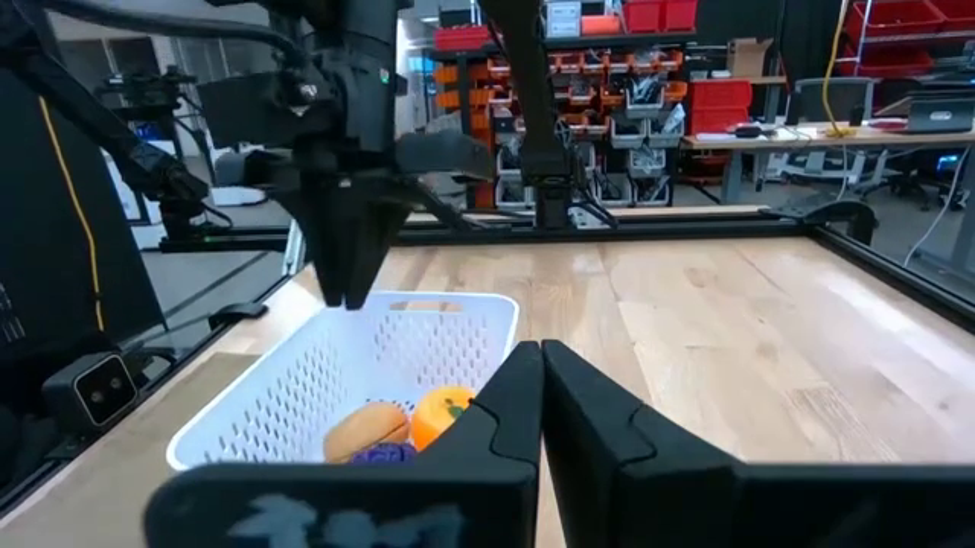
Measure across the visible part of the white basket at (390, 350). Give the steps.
Actual span: about 21.8 cm
Edge pixels: (167, 455), (511, 300)
Apparent span = sqrt((511 - 167)^2 + (455 - 300)^2) = 377 px
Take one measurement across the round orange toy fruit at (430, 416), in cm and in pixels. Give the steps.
Actual span: about 4.2 cm
Edge pixels: (413, 434), (461, 387)
Apparent span = sqrt((461 - 413)^2 + (434 - 387)^2) = 67 px
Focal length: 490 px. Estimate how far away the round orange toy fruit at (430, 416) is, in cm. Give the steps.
Distance from the camera = focal length * actual span / apparent span = 490 * 4.2 / 67 = 30.7 cm
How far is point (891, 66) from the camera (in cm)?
343.1
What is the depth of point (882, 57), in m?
3.424
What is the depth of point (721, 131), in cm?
224.8
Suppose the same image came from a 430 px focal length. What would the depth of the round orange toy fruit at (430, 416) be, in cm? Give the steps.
Distance from the camera = focal length * actual span / apparent span = 430 * 4.2 / 67 = 27.0 cm
